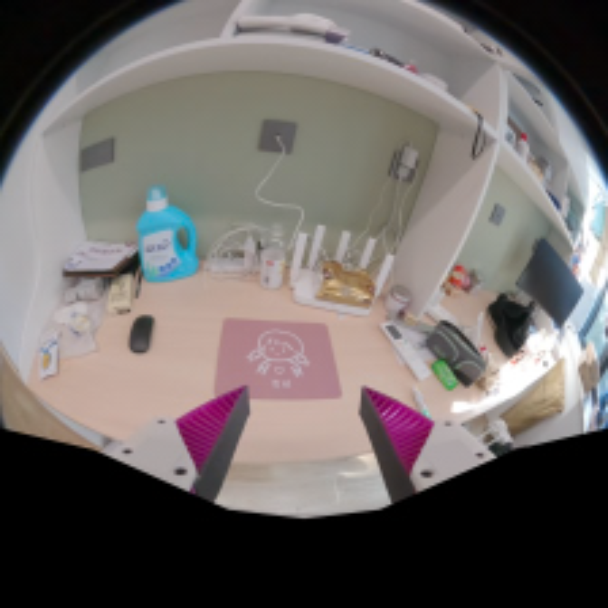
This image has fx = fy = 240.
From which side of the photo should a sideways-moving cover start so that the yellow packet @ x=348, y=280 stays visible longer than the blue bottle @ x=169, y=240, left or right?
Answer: left
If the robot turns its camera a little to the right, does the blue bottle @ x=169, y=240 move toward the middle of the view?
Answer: no
